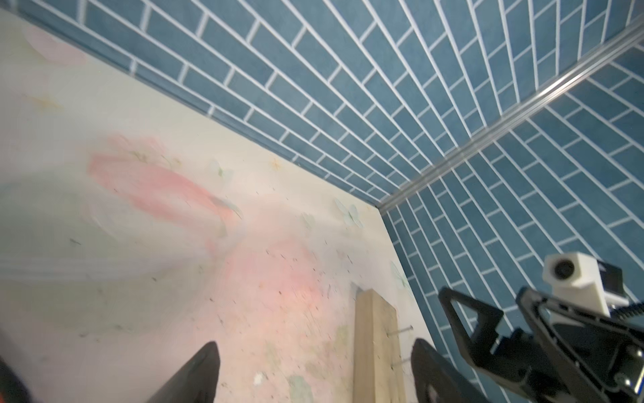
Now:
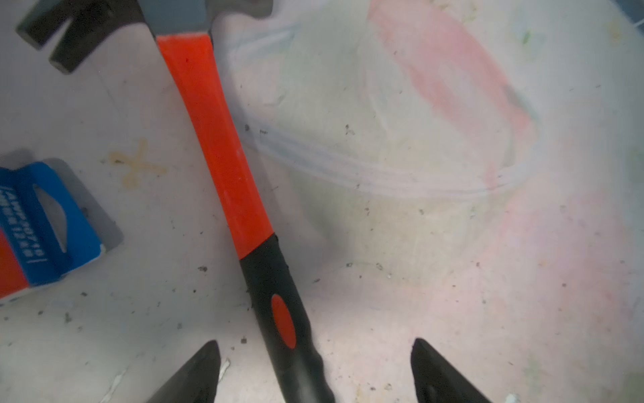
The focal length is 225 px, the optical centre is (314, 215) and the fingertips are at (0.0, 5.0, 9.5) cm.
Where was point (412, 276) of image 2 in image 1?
[152, 324]
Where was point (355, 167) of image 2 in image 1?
[84, 265]
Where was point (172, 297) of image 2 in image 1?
out of view
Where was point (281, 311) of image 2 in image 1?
out of view
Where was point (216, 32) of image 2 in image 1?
out of view
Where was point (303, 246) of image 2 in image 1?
[25, 335]
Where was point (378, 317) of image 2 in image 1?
[120, 364]
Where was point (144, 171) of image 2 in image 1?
out of view
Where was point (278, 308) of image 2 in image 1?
out of view
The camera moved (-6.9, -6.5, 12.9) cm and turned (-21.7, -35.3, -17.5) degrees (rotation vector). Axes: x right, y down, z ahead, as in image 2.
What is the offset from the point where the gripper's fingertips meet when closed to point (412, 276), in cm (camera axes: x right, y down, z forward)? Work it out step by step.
Same point in image 1: (152, 324)
Lens distortion: small
Without the rotation = (152, 324) rotated by (21.7, 35.3, 17.5) degrees = (309, 198)
Disparity in x = 309 - 412 = -103 px
Pixels from centre = 309 - 314 = -5 px
Depth = (focal length * move right - pixels from centre * move ahead) / disparity = (225 * (-6.9) - (-5) * 12.9) / (-103) = (-1552.5 - (-64.5)) / (-103) = -1488 / (-103) = 14.4 cm
Right of the camera ≈ 6.3 cm
Down from the camera ≈ 3.6 cm
From the fingertips = (right, down, depth) - fingertips = (6.3, 3.6, 14.4) - (0.0, 5.0, 9.5) = (6.3, -1.4, 4.9) cm
Would the fingertips close on that exact spot? no
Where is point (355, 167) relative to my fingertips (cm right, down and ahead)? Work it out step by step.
Same point in image 1: (84, 265)
Lens distortion: small
Without the rotation = (84, 265) rotated by (21.7, 35.3, 17.5) degrees = (278, 141)
Disparity in x = 278 - 355 = -77 px
Pixels from centre = 278 - 314 = -36 px
Depth = (focal length * move right - pixels from centre * move ahead) / disparity = (225 * (-6.9) - (-36) * 12.9) / (-77) = (-1552.5 - (-464.4)) / (-77) = -1088.1 / (-77) = 14.1 cm
Right of the camera ≈ 2.6 cm
Down from the camera ≈ -2.8 cm
From the fingertips = (right, down, depth) - fingertips = (2.6, -2.8, 14.1) - (0.0, 5.0, 9.5) = (2.6, -7.8, 4.6) cm
Would the fingertips close on that exact spot? no
